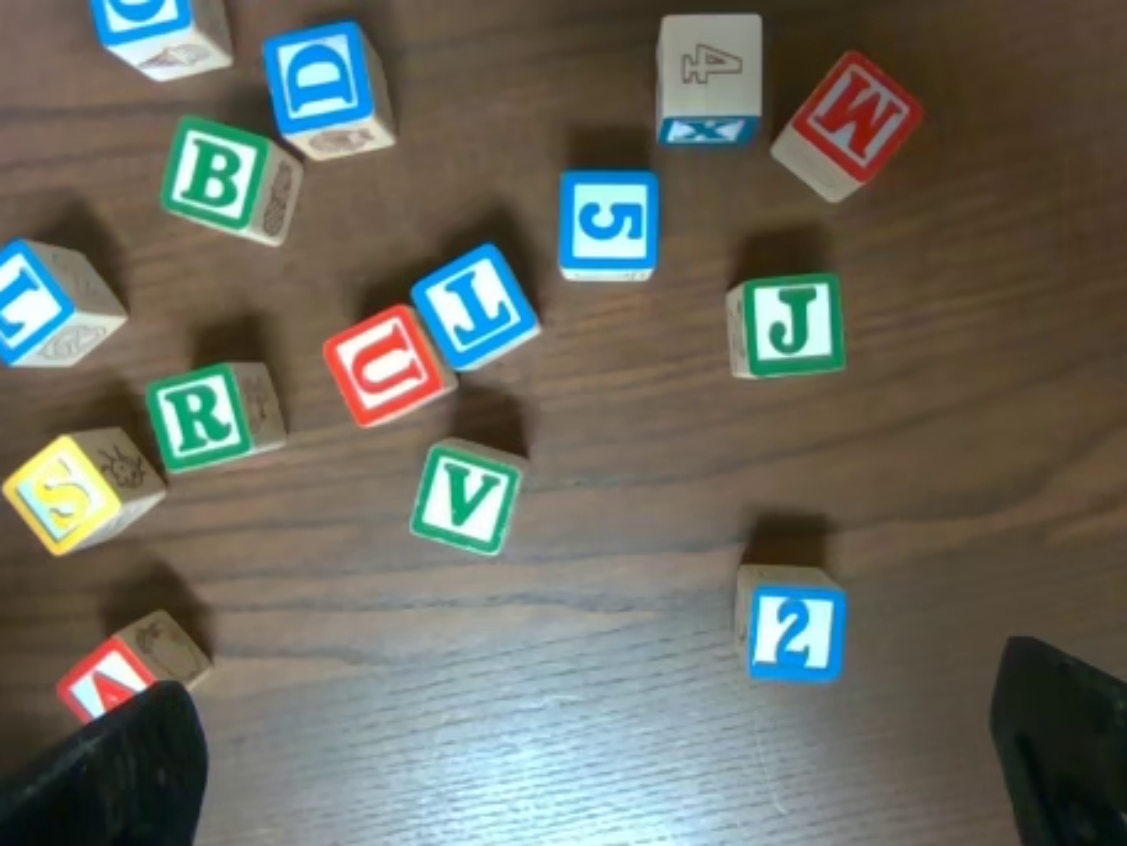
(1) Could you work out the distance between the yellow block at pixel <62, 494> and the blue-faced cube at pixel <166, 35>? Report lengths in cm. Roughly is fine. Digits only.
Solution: 15
